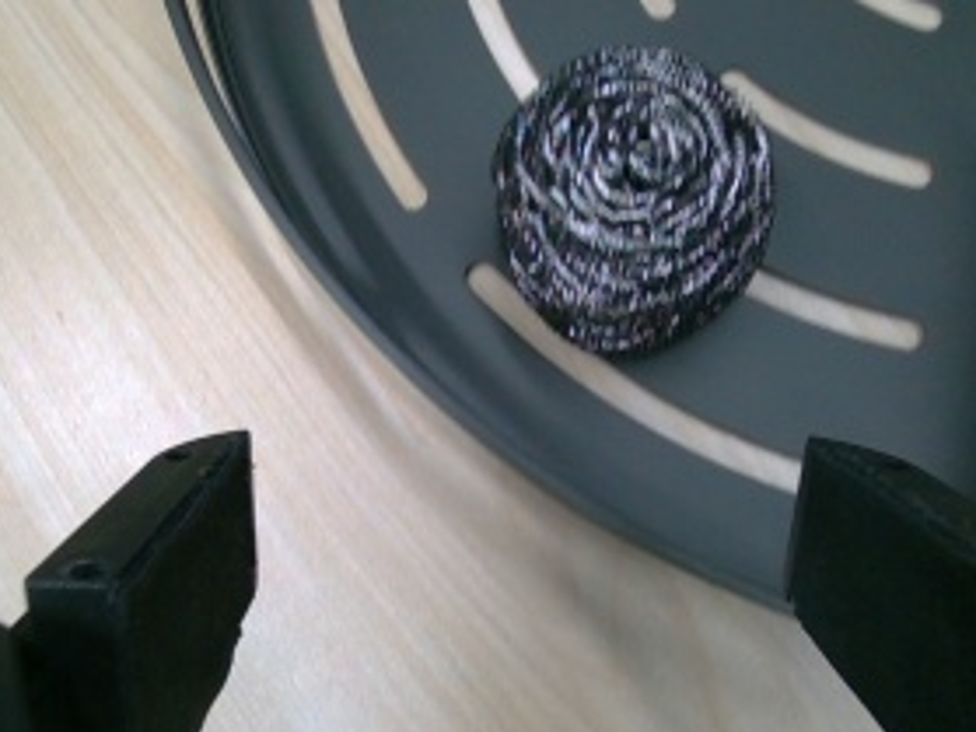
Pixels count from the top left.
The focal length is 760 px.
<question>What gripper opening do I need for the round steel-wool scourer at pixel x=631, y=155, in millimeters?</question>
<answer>Probably around 59 millimeters.</answer>
